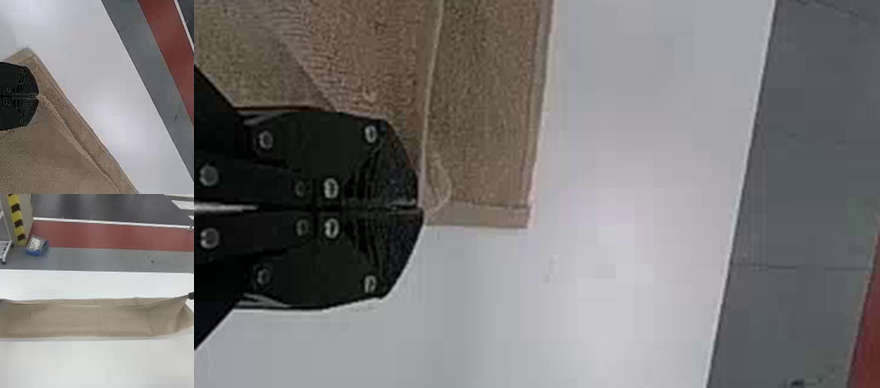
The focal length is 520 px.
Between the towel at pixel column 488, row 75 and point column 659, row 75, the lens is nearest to the towel at pixel column 488, row 75.
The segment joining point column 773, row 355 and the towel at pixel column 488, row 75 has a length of 1644 mm.
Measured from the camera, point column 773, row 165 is 1474 mm away.
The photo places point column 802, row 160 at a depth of 1522 mm.
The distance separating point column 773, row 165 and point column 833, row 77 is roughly 364 mm.
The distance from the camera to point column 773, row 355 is 1591 mm.
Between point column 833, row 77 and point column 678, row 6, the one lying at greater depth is point column 833, row 77.
